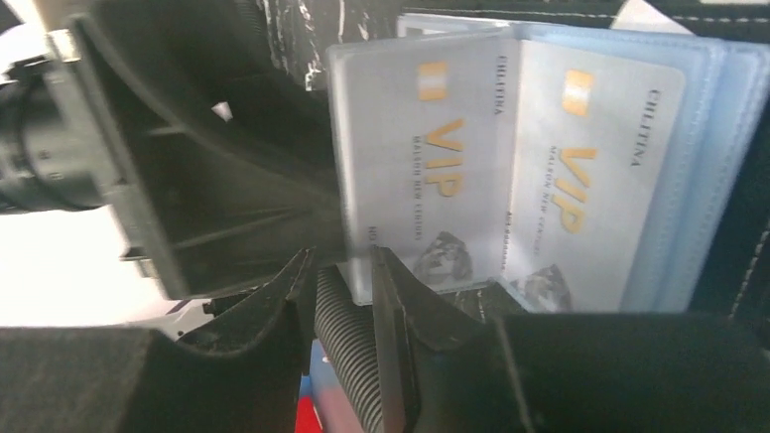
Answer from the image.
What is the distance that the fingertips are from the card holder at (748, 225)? 10.5 centimeters
